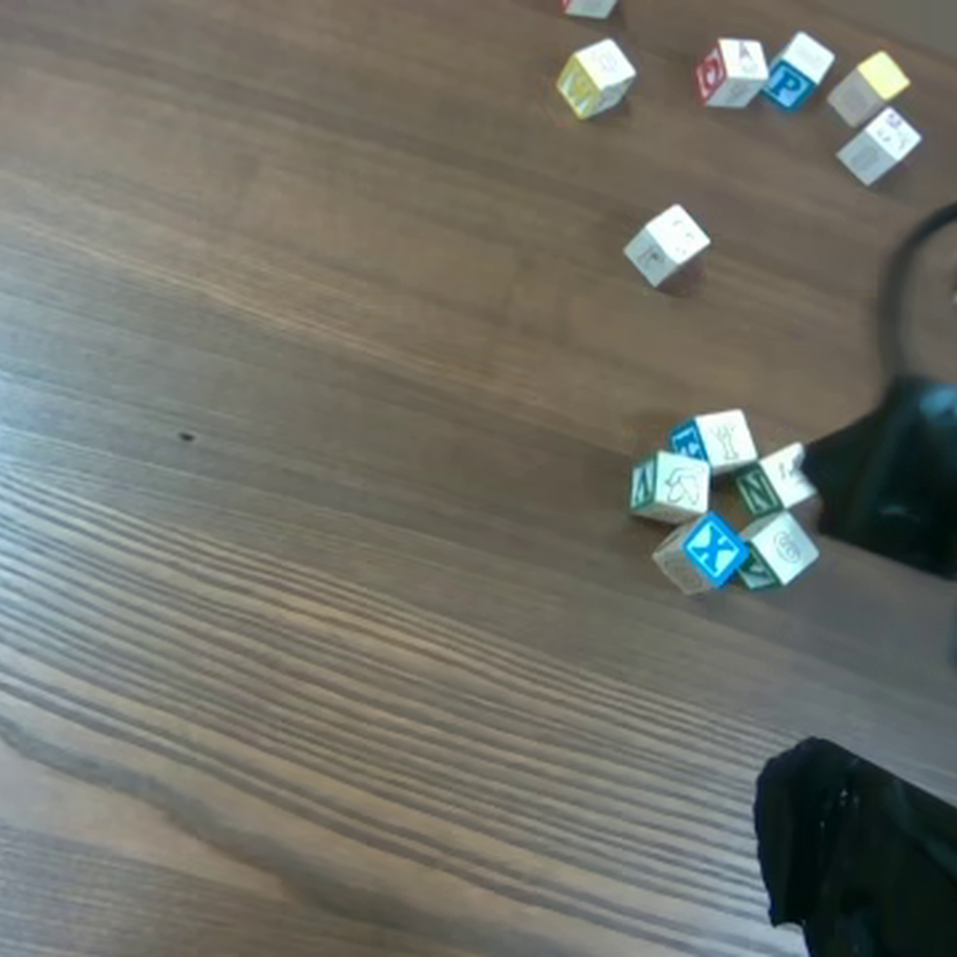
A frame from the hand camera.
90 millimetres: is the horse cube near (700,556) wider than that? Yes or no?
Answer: No.
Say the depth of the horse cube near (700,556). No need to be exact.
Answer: About 445 millimetres from the camera.
